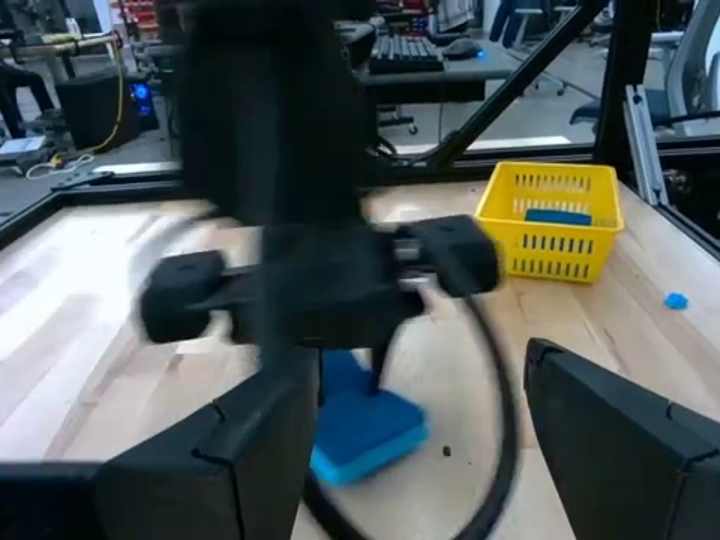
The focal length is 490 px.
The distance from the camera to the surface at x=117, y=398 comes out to 0.327 meters.
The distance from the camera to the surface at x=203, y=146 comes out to 0.148 meters.
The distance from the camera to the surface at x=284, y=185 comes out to 0.154 meters.
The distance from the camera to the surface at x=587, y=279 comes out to 0.394 meters.
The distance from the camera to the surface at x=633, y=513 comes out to 0.066 meters.
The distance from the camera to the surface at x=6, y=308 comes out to 0.443 meters.
